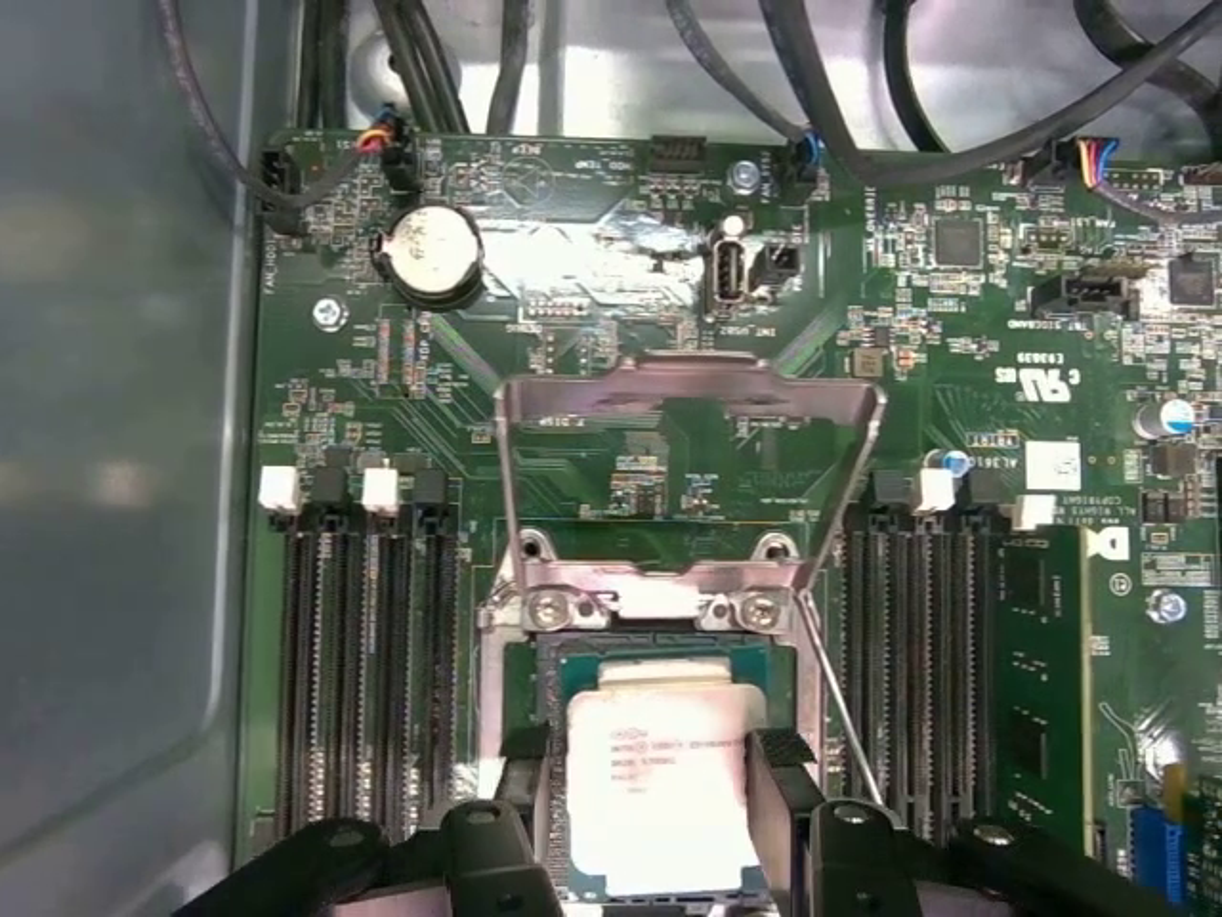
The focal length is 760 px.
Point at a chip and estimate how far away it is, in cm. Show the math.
Pixel: (957, 237)
Edges: (934, 242), (982, 242)
Size in the image = 982 - 934 = 48 px
Physical size ≈ 1.2 cm
Distance = focal length · physical size / size in the image = 760 · 1.2 / 48 = 19.0 cm
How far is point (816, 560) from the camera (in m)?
0.170
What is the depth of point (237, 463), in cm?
16.5
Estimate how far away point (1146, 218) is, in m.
0.182
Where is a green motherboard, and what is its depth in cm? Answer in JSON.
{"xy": [1024, 629], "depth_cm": 15.8}
